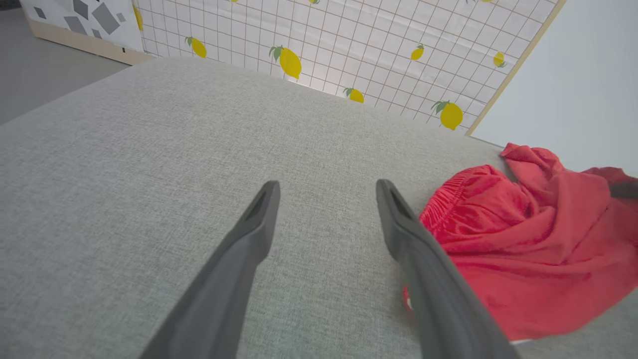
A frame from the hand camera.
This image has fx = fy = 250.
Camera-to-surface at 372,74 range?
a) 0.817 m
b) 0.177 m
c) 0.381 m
a
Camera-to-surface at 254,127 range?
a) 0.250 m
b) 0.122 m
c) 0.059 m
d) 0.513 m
a
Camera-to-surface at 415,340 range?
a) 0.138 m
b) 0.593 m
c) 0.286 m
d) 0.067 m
a
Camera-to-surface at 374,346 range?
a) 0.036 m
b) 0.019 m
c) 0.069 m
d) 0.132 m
d
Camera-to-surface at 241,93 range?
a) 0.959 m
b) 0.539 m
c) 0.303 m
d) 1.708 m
c
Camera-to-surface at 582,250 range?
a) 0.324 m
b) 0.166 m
b
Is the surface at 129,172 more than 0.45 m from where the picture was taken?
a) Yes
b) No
b
